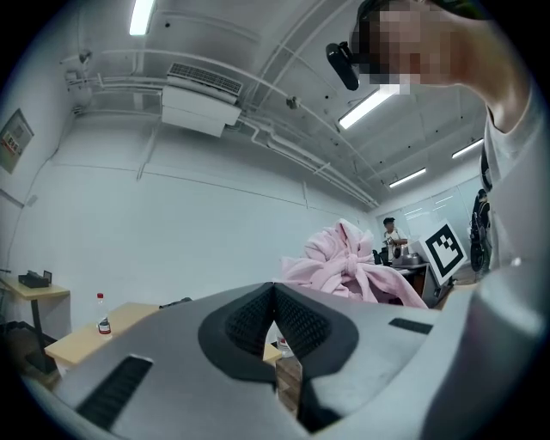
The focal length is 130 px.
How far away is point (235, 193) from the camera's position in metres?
1.765

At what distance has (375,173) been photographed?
2.945m

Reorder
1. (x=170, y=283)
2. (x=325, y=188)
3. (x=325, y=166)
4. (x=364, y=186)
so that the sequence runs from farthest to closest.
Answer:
(x=364, y=186), (x=325, y=188), (x=325, y=166), (x=170, y=283)

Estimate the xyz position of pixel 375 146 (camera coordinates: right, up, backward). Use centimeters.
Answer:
(292.2, 211.9, -292.7)

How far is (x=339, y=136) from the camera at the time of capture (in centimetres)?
191.1

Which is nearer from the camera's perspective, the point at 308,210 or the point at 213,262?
the point at 213,262

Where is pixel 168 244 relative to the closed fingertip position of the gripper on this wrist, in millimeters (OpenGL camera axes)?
(-1134, -215, -1023)

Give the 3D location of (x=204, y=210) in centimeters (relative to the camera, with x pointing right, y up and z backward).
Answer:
(-86.5, 11.0, -145.5)

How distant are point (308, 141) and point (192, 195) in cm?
235.4

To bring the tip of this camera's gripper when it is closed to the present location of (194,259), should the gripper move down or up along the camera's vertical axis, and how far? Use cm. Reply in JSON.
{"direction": "down", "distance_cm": 39.1}

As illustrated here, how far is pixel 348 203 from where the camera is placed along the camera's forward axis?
393.8 centimetres

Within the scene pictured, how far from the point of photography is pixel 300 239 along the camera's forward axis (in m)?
2.211

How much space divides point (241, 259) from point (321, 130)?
3189 mm

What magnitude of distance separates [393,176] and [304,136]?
163.93 inches

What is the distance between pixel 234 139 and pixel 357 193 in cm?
352.5

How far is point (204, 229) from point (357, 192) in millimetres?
4014

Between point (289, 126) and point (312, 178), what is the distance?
137.9 cm

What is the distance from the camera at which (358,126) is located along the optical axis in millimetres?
2407

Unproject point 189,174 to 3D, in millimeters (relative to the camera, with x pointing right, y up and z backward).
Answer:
(-1114, 586, -1453)

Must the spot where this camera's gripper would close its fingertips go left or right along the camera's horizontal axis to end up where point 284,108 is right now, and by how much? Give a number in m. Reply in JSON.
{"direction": "right", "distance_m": 0.156}

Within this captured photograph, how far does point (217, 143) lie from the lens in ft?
6.077

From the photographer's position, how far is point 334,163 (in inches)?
129.34

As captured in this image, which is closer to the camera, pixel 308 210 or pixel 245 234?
pixel 245 234

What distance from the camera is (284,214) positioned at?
2.180 metres

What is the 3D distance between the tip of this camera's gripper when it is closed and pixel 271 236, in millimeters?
1792

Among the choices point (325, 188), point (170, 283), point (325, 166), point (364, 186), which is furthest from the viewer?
point (364, 186)

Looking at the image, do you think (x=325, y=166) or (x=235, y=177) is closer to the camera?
(x=235, y=177)
